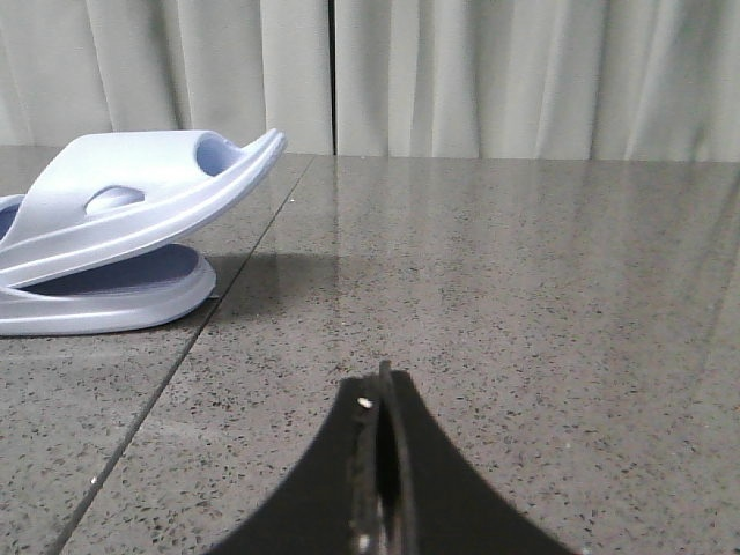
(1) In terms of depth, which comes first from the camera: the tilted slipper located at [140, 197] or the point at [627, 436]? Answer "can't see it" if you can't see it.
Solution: the point at [627, 436]
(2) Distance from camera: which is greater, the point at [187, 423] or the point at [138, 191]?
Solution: the point at [138, 191]
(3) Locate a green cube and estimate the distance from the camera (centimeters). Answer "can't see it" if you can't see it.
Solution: can't see it
